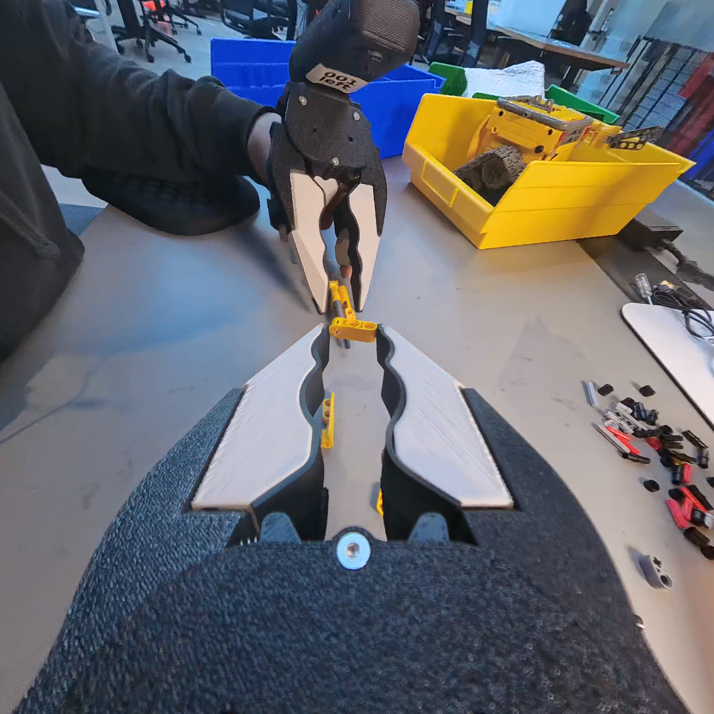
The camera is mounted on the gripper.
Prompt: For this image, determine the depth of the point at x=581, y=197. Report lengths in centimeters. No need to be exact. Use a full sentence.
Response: The point at x=581, y=197 has a depth from the camera of 35cm.

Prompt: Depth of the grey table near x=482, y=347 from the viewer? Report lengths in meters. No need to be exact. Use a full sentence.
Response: The grey table near x=482, y=347 is at a depth of 0.26m.

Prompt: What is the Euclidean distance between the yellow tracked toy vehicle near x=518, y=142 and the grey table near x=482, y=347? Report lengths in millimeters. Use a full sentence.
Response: The grey table near x=482, y=347 lies at a distance from the yellow tracked toy vehicle near x=518, y=142 of about 284mm.

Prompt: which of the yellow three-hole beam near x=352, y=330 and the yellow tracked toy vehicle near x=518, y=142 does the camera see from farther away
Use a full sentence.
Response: Given the yellow three-hole beam near x=352, y=330 and the yellow tracked toy vehicle near x=518, y=142, the farther one from the lens is the yellow tracked toy vehicle.

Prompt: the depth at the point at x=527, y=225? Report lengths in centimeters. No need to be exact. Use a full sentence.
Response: The point at x=527, y=225 is at a depth of 36cm.

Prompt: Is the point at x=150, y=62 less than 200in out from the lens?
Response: yes

